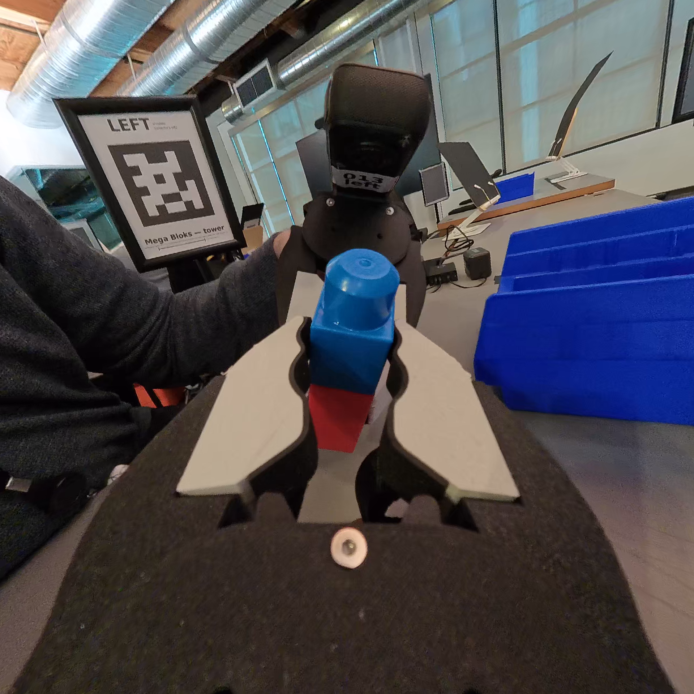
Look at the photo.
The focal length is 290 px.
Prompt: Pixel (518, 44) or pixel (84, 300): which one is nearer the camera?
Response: Pixel (84, 300).

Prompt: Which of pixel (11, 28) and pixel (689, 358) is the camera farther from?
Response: Pixel (11, 28).

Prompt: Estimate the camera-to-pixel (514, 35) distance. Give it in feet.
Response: 11.3 feet.

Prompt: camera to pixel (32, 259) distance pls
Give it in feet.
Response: 0.9 feet.

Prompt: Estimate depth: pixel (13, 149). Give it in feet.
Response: 10.5 feet.

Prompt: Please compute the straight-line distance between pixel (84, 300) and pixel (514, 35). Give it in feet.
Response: 17.3 feet.

